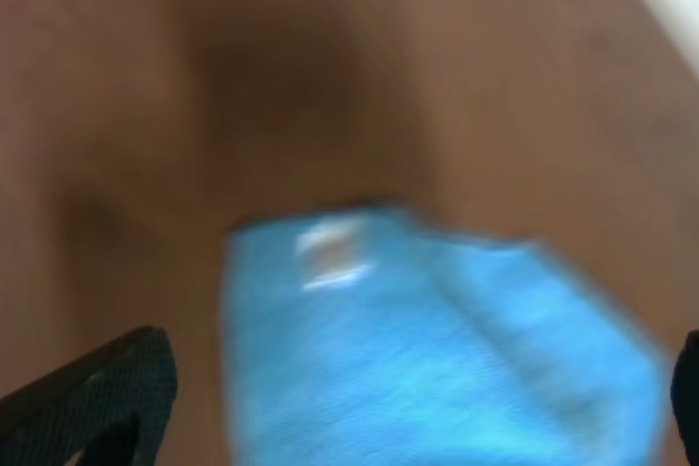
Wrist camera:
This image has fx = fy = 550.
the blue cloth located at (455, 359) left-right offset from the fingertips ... 1.6cm right
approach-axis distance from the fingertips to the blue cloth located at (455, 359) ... 10.7cm
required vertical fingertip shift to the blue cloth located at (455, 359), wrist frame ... 11.0cm down
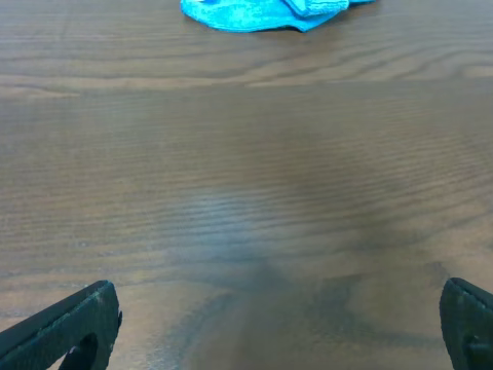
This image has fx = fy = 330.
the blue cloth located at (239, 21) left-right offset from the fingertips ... 3.7cm left
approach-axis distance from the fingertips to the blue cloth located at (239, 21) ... 30.5cm
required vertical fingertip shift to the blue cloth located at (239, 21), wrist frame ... 8.1cm up
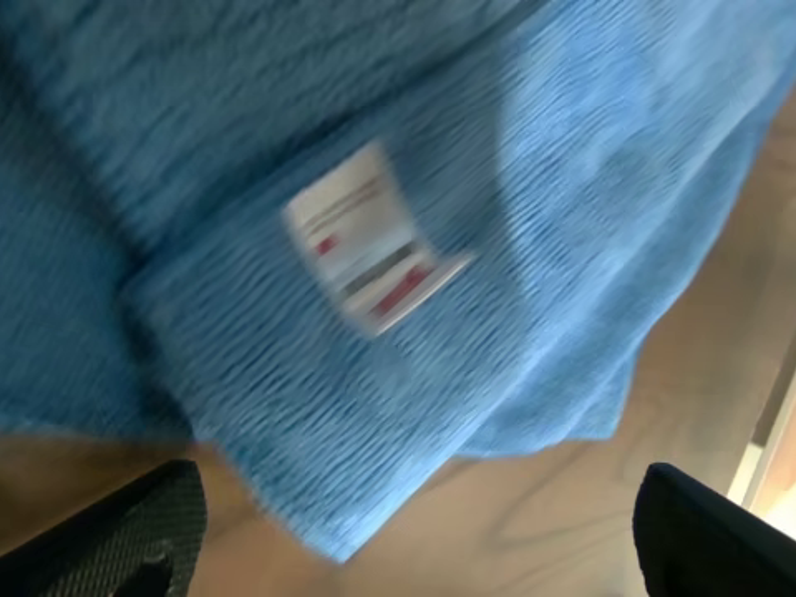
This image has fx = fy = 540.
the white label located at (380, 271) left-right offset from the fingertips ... 0.6cm left
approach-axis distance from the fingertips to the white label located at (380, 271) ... 2.2cm
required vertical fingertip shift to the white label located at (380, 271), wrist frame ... 3.3cm up
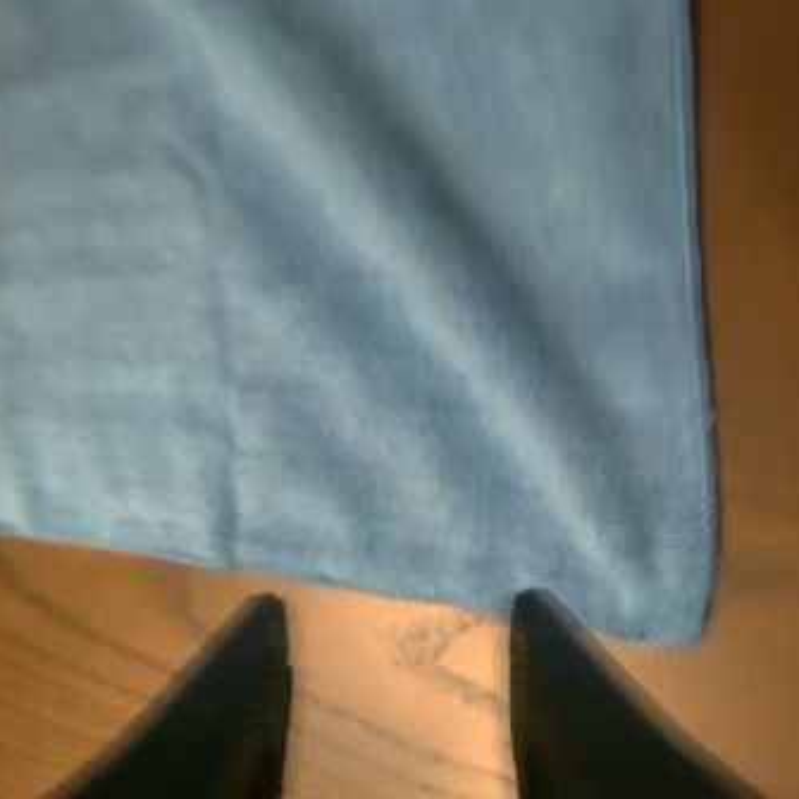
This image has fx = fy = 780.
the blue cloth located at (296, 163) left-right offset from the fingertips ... 2.9cm left
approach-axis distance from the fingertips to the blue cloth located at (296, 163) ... 16.6cm
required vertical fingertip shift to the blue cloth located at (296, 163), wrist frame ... 3.0cm up
